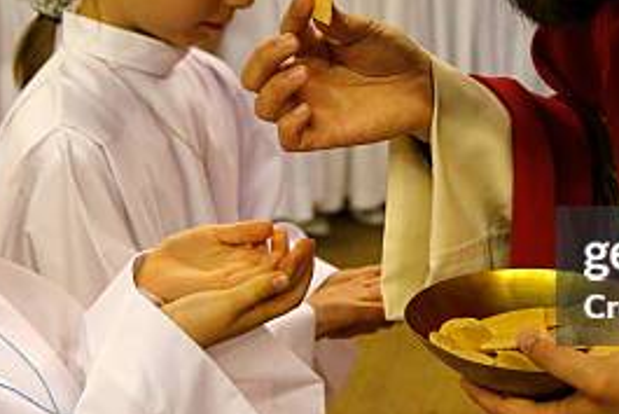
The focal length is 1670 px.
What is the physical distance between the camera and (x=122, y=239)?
271 cm

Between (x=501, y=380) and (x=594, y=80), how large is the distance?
62 centimetres

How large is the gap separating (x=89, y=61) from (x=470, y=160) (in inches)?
35.2

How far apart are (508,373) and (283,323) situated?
0.66 metres

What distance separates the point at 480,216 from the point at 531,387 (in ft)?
1.67

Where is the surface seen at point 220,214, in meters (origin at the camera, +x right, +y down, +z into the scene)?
(-0.16, 0.01, 3.02)

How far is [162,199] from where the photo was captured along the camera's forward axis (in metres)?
2.87

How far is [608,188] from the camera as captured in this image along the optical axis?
215 cm

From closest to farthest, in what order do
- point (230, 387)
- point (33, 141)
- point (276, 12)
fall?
point (230, 387)
point (33, 141)
point (276, 12)

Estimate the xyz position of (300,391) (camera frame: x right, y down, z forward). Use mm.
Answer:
(-11, 239, 2190)

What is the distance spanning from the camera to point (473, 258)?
218 cm

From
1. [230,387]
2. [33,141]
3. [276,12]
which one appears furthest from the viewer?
[276,12]

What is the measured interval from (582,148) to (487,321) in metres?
0.41

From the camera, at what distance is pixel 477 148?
215cm

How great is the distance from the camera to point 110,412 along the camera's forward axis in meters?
1.95

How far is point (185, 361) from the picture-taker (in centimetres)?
198

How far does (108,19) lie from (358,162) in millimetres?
3262

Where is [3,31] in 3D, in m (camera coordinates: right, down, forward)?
(-1.00, -0.57, 5.51)

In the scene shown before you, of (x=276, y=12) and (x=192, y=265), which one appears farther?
(x=276, y=12)

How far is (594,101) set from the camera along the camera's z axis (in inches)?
86.0

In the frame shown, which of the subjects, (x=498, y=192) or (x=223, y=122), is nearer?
(x=498, y=192)

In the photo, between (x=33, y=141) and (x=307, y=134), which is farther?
(x=33, y=141)

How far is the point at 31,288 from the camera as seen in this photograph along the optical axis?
7.45 ft
